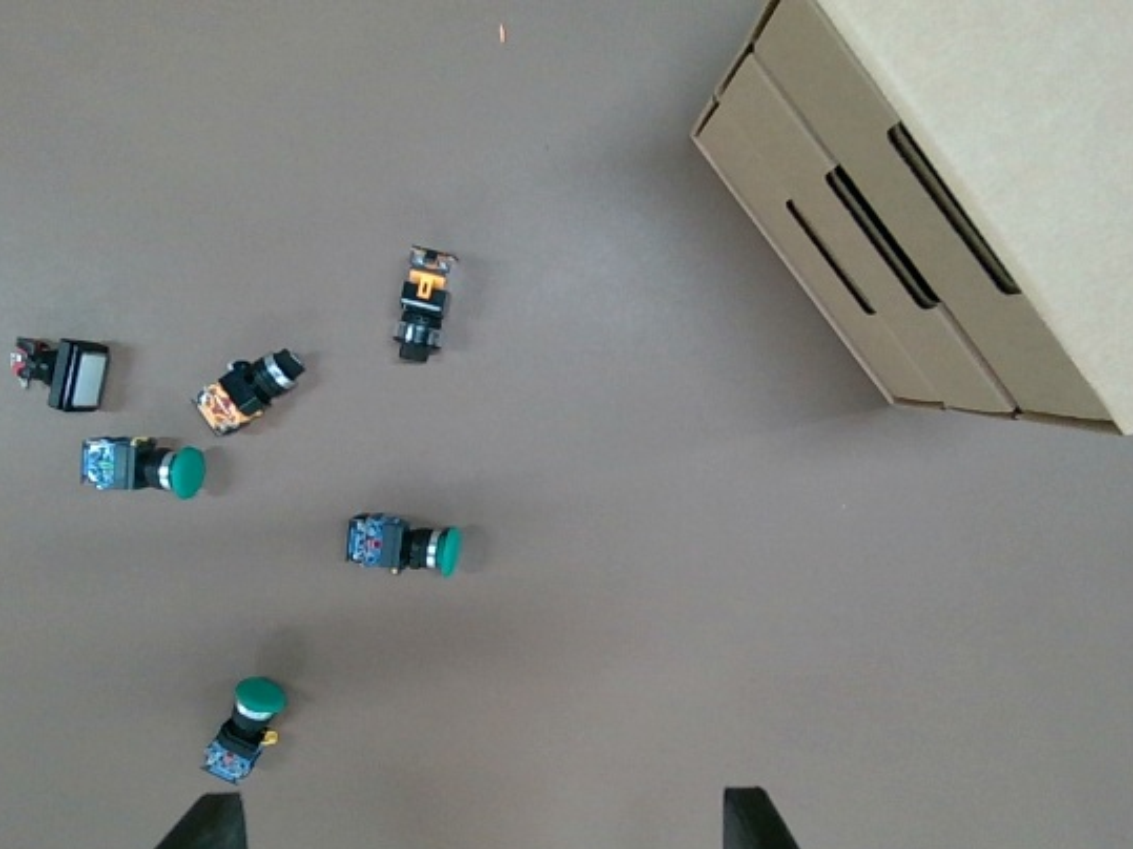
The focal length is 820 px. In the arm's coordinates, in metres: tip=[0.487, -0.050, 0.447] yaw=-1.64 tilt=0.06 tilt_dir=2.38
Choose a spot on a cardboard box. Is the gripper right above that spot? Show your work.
Cardboard box: at (957, 169)
Where the gripper would land: (543, 489)
Error right in the image ≈ 0.175 m
Error up in the image ≈ 0.165 m
Image right, in the arm's axes = (cos(yaw), sin(yaw)) = (cos(-1.64), sin(-1.64)) = (-0.069, -0.998)
Image up, in the arm's axes = (-sin(yaw), cos(yaw)) = (0.998, -0.069)
Move = error right × image right + error up × image up = 0.175 × (-0.069, -0.998) + 0.165 × (0.998, -0.069) = (0.153, -0.186) m
New position = tip + move = (0.487, -0.050) + (0.153, -0.186) = (0.640, -0.236) m
Length of the move = √(0.153² + (-0.186)²) = 0.241 m
Lined up (within 0.02 m)? 0.241 ≥ 0.02, so no
